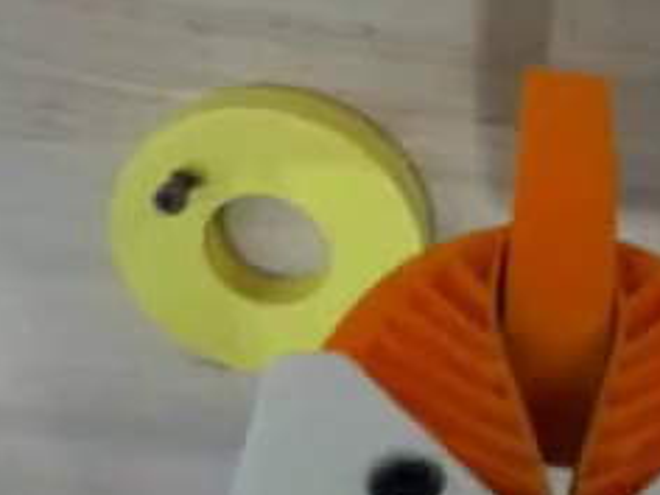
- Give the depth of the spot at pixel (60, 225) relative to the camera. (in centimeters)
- 32.8 centimeters.
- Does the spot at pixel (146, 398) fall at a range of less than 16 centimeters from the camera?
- No.
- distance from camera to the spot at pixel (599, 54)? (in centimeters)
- 26.4 centimeters.
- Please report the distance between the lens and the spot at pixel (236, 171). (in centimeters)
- 28.7 centimeters.
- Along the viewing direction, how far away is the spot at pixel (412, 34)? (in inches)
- 10.7 inches.
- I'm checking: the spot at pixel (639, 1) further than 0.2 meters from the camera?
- Yes.
